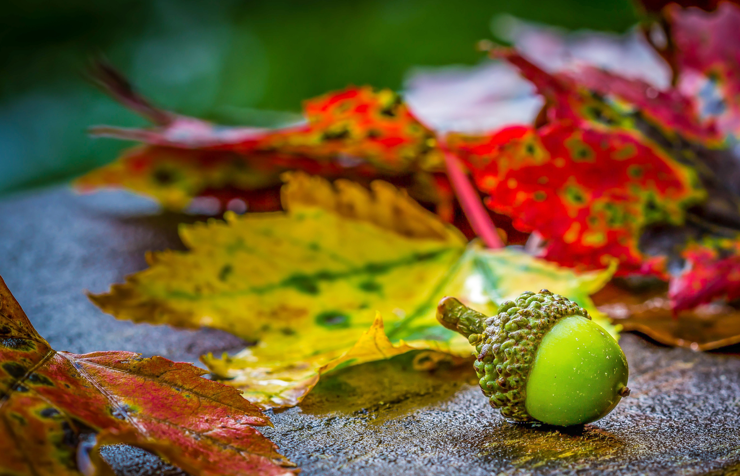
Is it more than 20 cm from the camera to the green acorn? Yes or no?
no

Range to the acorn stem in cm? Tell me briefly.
11.1 cm from the camera.

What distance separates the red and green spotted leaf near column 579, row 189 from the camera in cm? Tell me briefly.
Looks like 14.1 cm.

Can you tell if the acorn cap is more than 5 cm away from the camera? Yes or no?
yes

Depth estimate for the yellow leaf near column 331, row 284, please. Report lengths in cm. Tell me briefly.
Roughly 14.0 cm.

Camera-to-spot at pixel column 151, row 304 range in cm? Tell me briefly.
Maybe 12.9 cm.

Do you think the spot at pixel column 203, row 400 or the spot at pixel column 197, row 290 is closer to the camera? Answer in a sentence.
It looks like the spot at pixel column 203, row 400 is nearer.

